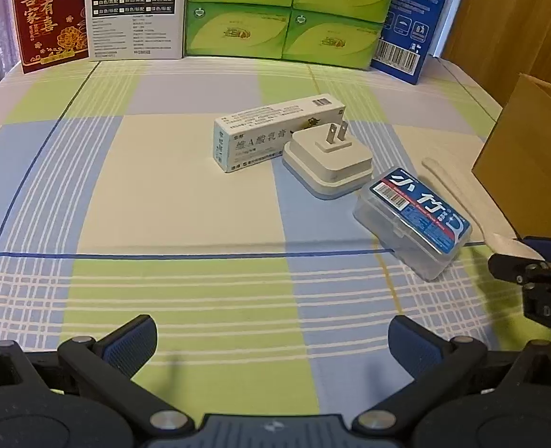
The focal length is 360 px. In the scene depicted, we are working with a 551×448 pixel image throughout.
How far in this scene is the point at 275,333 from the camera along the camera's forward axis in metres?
0.20

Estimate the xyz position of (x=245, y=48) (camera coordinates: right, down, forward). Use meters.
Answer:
(-0.040, -0.232, 0.431)

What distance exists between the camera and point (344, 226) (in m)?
0.27

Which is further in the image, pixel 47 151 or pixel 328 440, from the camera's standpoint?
pixel 47 151

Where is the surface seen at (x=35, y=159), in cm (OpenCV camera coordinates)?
(-21.5, -6.0, 26.4)

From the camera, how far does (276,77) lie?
41.7 centimetres

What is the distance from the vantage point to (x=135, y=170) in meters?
0.27

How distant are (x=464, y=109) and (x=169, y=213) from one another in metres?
0.45

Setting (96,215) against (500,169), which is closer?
(96,215)

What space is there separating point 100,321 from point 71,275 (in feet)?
0.14

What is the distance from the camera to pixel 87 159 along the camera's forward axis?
0.898 ft

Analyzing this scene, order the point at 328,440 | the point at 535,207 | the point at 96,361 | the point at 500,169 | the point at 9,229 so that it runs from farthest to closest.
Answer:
the point at 500,169 → the point at 535,207 → the point at 9,229 → the point at 96,361 → the point at 328,440

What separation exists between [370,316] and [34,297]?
217 millimetres

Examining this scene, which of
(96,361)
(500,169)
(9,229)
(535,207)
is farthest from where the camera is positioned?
(500,169)

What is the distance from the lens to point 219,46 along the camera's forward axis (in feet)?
1.39

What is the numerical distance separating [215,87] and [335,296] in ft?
0.90

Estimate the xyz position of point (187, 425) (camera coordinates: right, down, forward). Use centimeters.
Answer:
(-1.7, 3.8, 5.8)

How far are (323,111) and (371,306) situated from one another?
174 millimetres

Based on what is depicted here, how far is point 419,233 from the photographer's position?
23.1 cm

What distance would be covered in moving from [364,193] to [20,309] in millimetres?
248

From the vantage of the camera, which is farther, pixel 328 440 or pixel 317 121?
pixel 317 121

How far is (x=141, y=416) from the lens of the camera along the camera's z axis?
0.194 feet

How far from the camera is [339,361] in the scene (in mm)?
194
